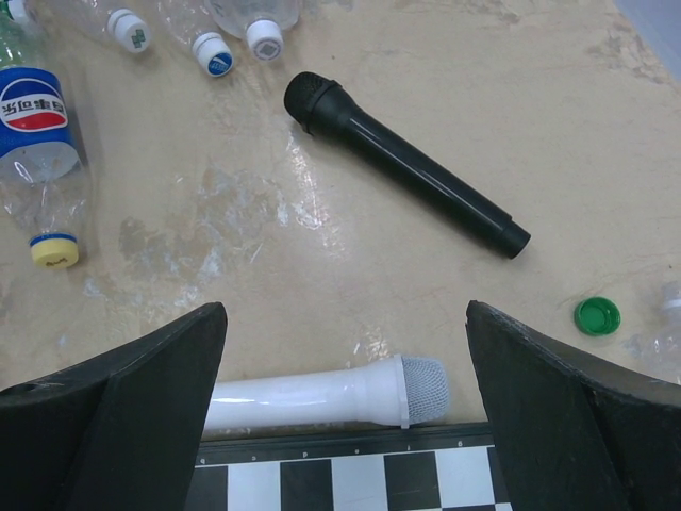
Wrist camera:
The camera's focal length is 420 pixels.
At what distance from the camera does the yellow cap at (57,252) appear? I'd estimate 316mm.
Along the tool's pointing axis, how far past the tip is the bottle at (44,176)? About 182mm, forward only.
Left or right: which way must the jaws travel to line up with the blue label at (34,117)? Left for the blue label at (34,117).
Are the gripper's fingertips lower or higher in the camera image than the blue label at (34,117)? The gripper's fingertips are lower in the camera image.
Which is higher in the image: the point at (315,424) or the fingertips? In the image, the fingertips appear higher than the point at (315,424).
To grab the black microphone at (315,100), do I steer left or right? Left, that's it.
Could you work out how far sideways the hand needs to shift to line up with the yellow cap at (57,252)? Roughly 221mm to the left for the yellow cap at (57,252).
